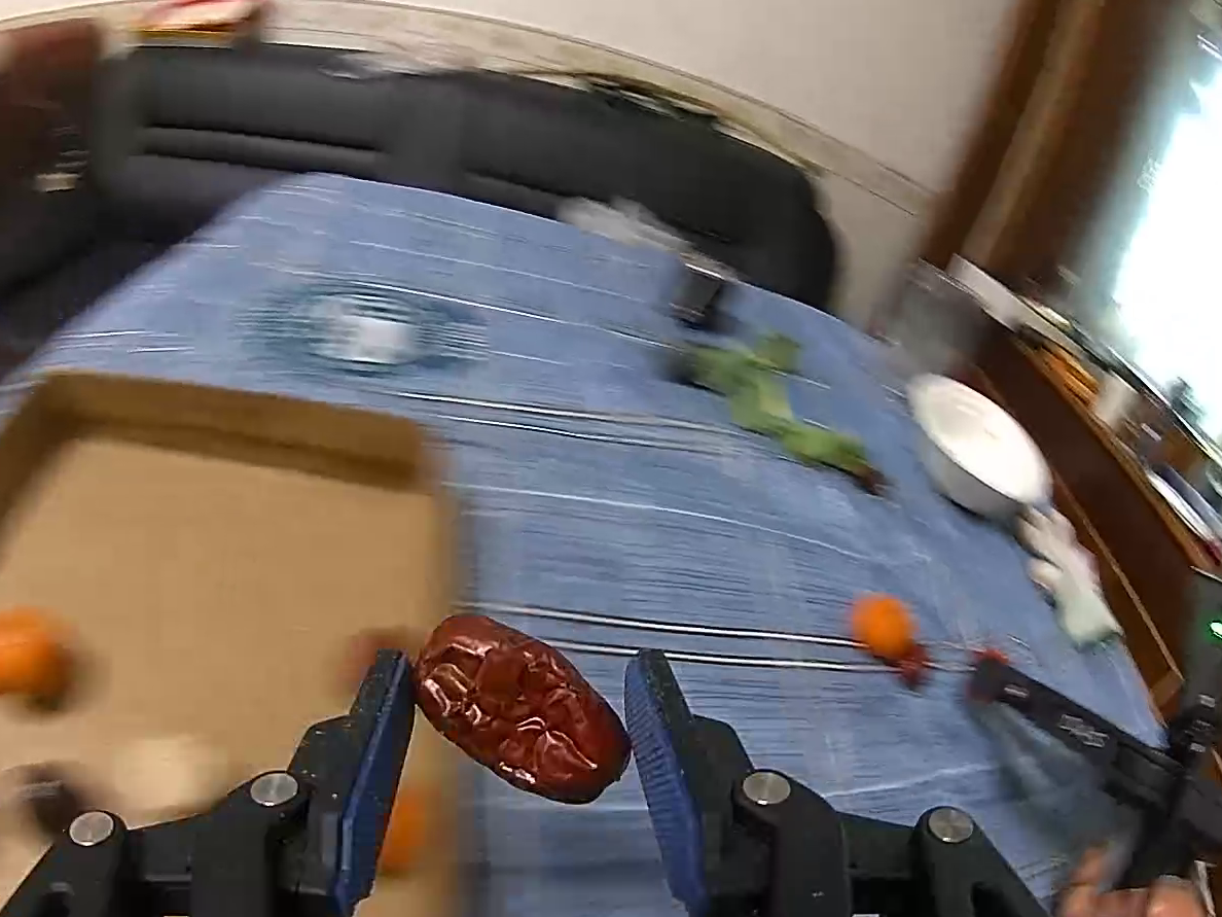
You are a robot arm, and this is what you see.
The real width of the big red date is roughly 1.0 inches.
From the camera's viewpoint, the closer of the white bowl and the big red date is the big red date.
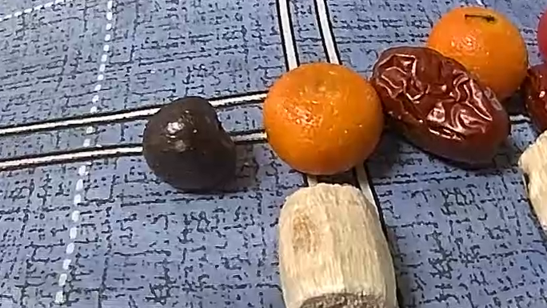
The real width of the dark round fruit at (187, 146) is roughly 0.9 inches.
From the camera's viewpoint, the closer of the dark round fruit at (187, 146) and the pale cylindrical chunk at (333, 250) is the pale cylindrical chunk.
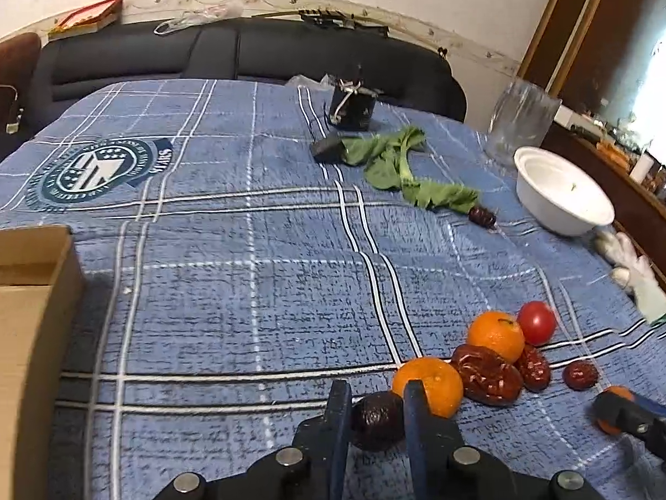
The real width of the dark wrinkled fruit at (491, 382) is roughly 1.1 inches.
From the camera's viewpoint, the closer of the dark round fruit at (580, 374) and the dark wrinkled fruit at (491, 382) is the dark wrinkled fruit.
